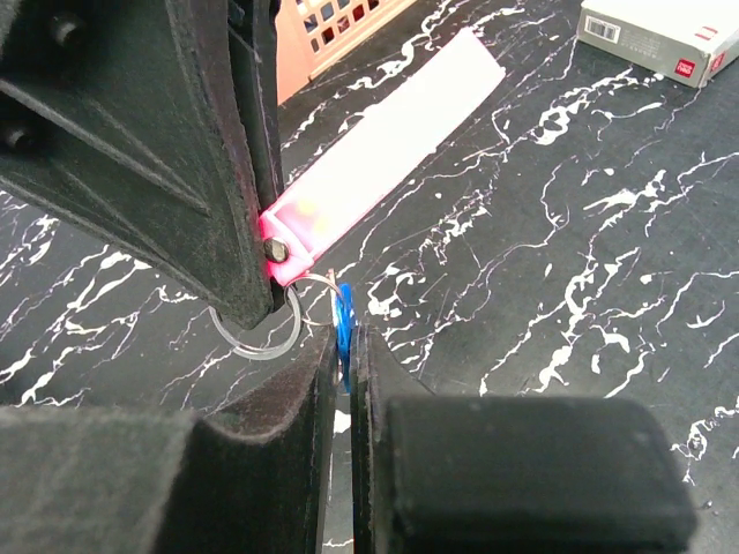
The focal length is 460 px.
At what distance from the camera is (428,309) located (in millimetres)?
313

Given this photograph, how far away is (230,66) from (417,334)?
231mm

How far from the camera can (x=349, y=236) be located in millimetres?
358

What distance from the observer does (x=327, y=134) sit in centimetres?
41.8

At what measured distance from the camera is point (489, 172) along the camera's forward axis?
0.357 m

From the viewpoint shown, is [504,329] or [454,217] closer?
[504,329]

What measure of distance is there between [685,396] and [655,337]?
1.43 inches

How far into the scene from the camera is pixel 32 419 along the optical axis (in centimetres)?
3.3

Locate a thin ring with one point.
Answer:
[260, 335]

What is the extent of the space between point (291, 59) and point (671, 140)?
333 mm

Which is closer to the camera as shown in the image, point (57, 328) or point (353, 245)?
point (353, 245)

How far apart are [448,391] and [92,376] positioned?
0.272 meters

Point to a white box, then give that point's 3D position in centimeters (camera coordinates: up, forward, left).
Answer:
(658, 35), at (19.0, 34.6, -22.2)

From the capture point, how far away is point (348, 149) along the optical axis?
4.56 inches

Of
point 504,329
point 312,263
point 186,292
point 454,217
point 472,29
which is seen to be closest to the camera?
point 312,263

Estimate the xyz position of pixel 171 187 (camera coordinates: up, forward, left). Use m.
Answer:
(0.022, 0.107, 0.047)

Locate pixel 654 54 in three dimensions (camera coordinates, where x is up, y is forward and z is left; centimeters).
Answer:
(18.1, 35.9, -22.7)

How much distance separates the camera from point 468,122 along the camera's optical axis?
15.20 inches

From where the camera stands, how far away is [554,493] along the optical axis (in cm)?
3.0

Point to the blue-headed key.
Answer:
(343, 314)
